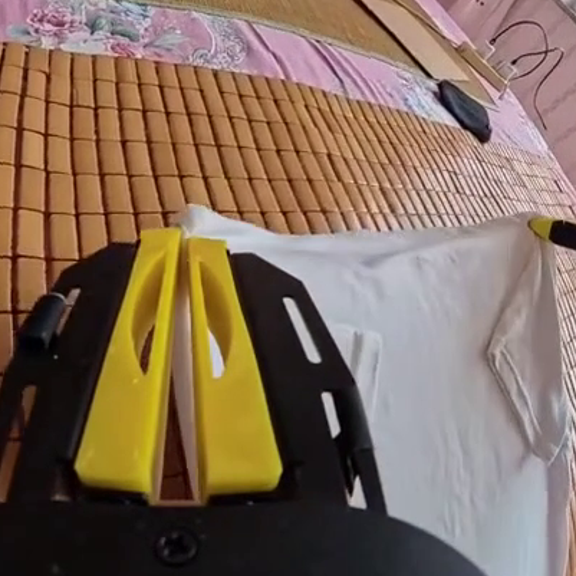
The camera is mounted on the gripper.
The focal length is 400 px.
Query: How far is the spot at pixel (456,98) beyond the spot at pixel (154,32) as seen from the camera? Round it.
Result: 16 in
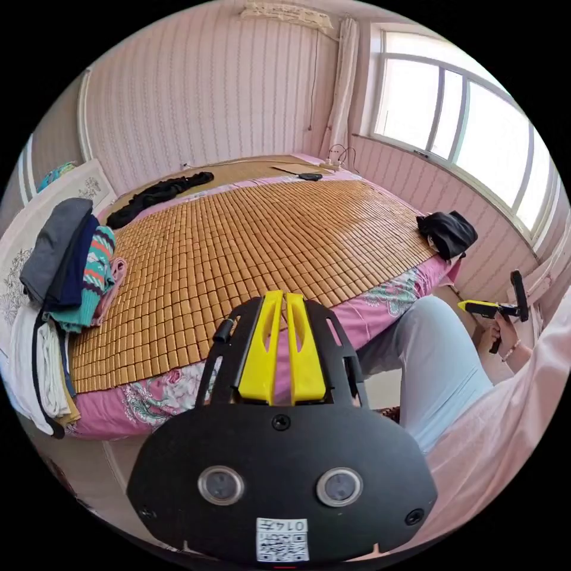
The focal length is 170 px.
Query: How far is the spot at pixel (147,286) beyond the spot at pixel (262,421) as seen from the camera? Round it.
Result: 14 in
